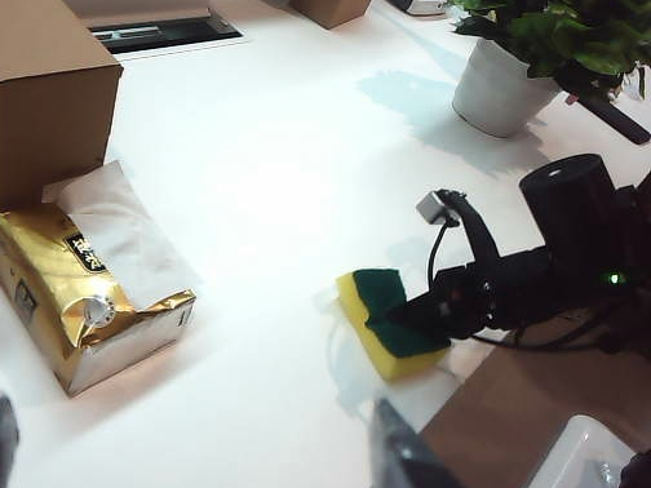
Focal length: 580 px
the box at column 3, row 83 left/right from fingers:
14.9 cm left
the tissue pack at column 80, row 319 left or right of hand:
left
approach-axis distance from fingertips to the tissue pack at column 80, row 319:
23.8 cm
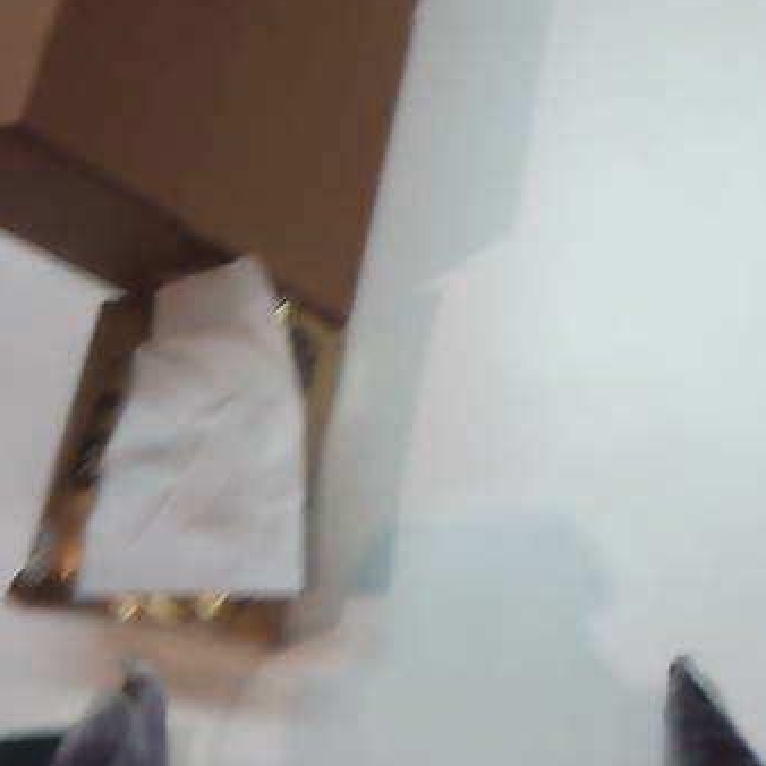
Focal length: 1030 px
the box at column 148, row 69 left/right from fingers:
12.8 cm left
approach-axis distance from fingertips to the box at column 148, row 69:
28.7 cm
